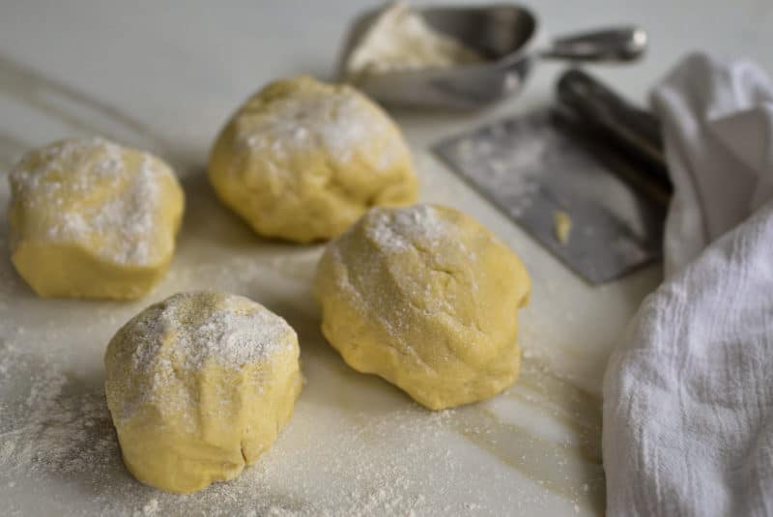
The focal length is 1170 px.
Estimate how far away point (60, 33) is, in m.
0.67
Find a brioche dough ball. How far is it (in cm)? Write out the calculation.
Location: (424, 303)
Edges: (331, 242), (517, 365)
Size in the image = sqrt((517 - 331)^2 + (365 - 242)^2) = 223 px
Physical size ≈ 9.4 cm
Distance = focal length * physical size / size in the image = 1170 * 9.4 / 223 = 49.3 cm
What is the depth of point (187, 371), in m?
0.46
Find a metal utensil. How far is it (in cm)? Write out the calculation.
Location: (573, 177)
Edges: (490, 125), (662, 235)
Size in the image = sqrt((662 - 490)^2 + (235 - 125)^2) = 204 px
Physical size ≈ 10.6 cm
Distance = focal length * physical size / size in the image = 1170 * 10.6 / 204 = 60.8 cm
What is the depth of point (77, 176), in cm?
51.9
